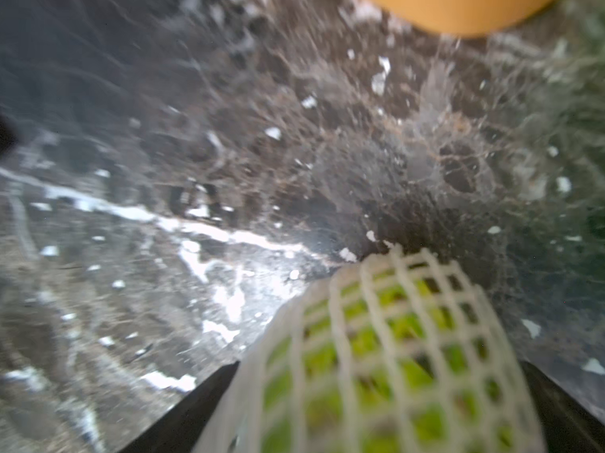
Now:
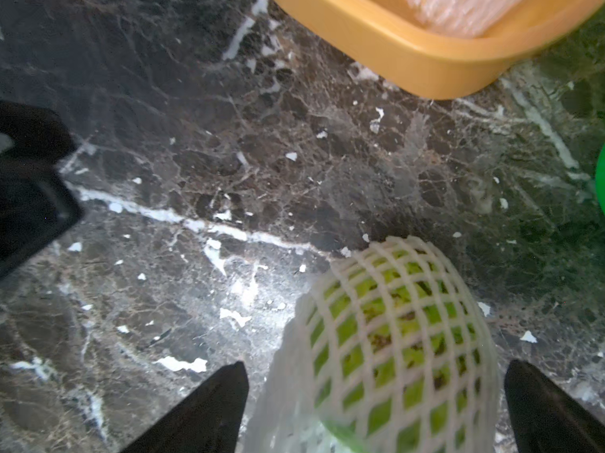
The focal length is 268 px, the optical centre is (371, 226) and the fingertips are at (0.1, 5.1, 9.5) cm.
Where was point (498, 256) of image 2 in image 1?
[553, 258]
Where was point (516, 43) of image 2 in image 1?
out of view
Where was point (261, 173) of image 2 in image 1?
[238, 157]
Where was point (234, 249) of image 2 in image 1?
[214, 252]
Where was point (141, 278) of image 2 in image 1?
[119, 285]
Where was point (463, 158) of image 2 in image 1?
[504, 121]
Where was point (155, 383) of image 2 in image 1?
[143, 399]
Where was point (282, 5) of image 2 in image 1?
out of view
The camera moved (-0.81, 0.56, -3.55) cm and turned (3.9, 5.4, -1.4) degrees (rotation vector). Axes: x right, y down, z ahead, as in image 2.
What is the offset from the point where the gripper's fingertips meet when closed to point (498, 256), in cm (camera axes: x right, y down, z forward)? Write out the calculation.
Match in image 1: (553, 258)
Lens distortion: small
With the camera's turn undone = (553, 258) rotated by (-3.9, -5.4, 1.4) degrees = (519, 278)
Parallax in y = 278 - 256 = 22 px
Pixels from centre = 278 - 226 = 52 px
Depth = (focal length · move down - pixels from centre · move ahead) / parallax = (268 · 0.56 - 52 · (-3.55)) / 22 = (150.08 - (-184.6)) / 22 = 334.68 / 22 = 15.2 cm
Right of the camera = (x - centre x) · depth / focal length = (498 - 371) · 15.2 / 268 = 7.2 cm
Down from the camera = (y - centre y) · depth / focal length = (256 - 226) · 15.2 / 268 = 1.7 cm
Offset = (right, down, depth) - fingertips = (7.2, 1.7, 15.2) - (0.1, 5.1, 9.5) = (7.1, -3.4, 5.7) cm
If I closed now, would that point be between the fingertips? no
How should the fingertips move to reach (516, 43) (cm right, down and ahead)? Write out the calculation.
Match in image 1: out of view, so can't triangulate
Depth by eye ≈ 7.6 cm
Right of the camera ≈ 4.1 cm
Down from the camera ≈ -4.9 cm
Offset = (right, down, depth) - fingertips = (4.1, -4.9, 7.6) - (0.1, 5.1, 9.5) = (4.0, -10.0, -1.9) cm
If I closed now, would that point be between the fingertips? no
